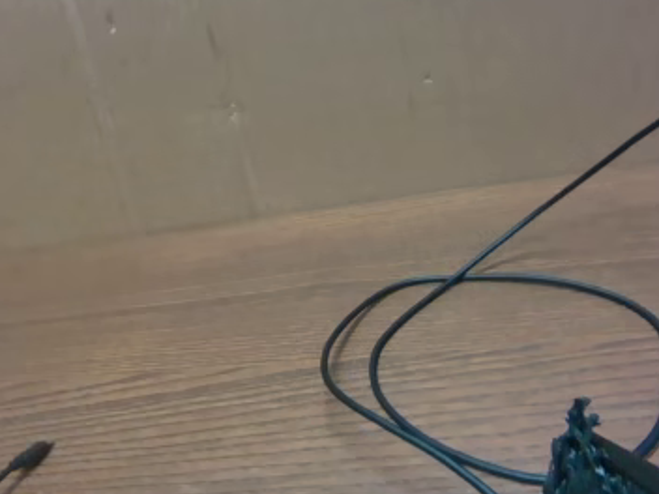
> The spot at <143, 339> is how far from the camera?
roughly 48 centimeters
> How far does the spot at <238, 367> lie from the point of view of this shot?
roughly 42 centimeters
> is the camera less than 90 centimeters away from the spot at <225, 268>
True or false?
true
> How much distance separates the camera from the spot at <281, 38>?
roughly 57 centimeters
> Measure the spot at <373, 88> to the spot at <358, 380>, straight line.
roughly 31 centimeters
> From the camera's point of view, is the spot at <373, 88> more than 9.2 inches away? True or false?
true
